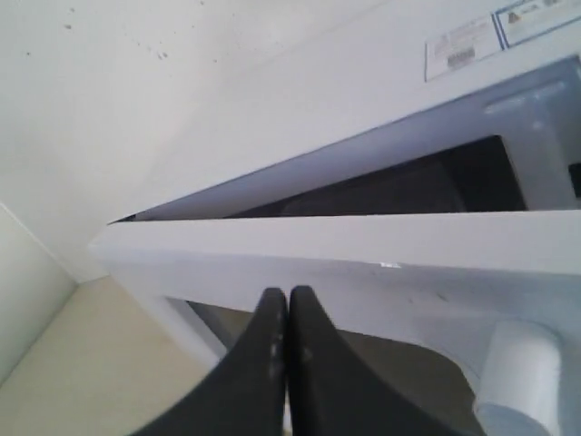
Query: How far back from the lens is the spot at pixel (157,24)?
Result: ~0.568 meters
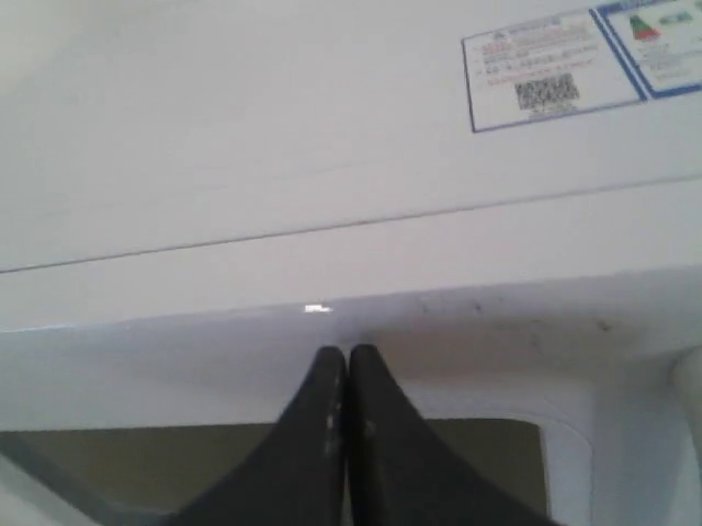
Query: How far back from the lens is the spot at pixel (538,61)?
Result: ~0.177 meters
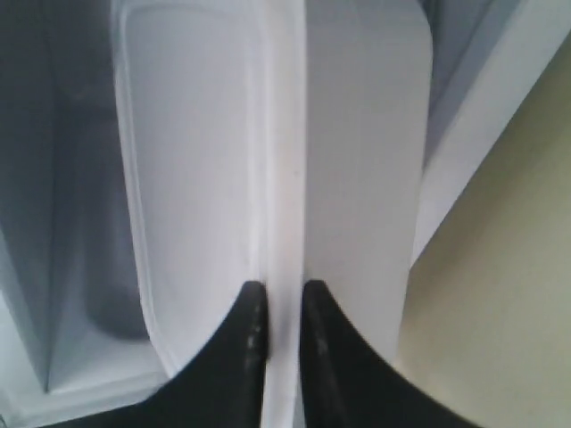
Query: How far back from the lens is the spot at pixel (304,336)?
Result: ~0.105 meters
